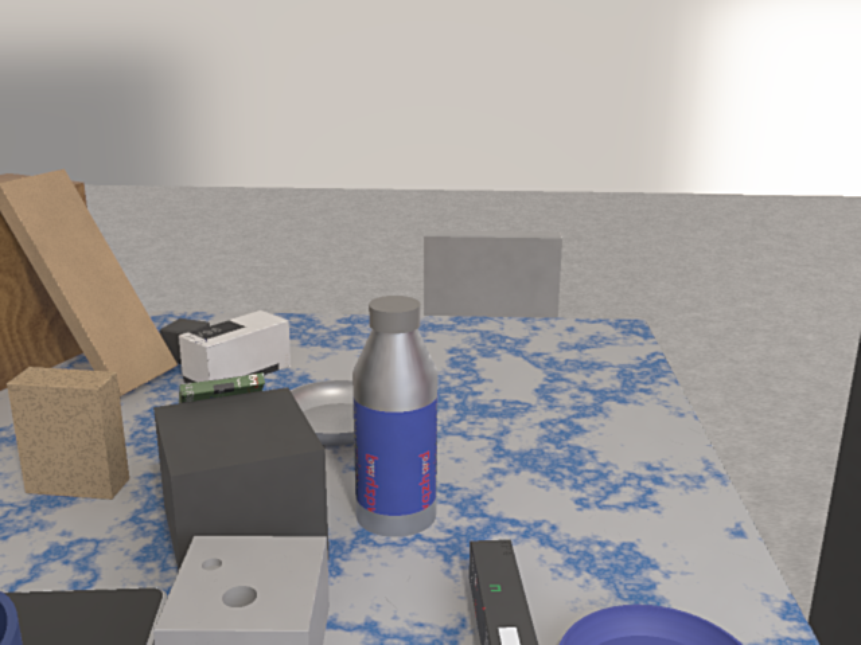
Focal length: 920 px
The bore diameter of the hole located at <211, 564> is 1 centimeter.
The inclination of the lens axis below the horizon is 20°.
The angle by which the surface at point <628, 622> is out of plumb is 34°.
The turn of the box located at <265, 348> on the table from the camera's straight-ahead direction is 42°.
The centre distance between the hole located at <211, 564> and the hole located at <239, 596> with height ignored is 3 centimeters.
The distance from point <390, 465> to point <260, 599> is 13 centimeters.
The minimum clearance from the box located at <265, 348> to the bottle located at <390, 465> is 21 centimeters.
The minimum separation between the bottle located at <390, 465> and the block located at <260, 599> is 7 centimeters.
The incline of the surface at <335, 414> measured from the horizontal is 0°.
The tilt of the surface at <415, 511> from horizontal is 89°.
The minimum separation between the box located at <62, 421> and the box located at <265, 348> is 14 centimeters.
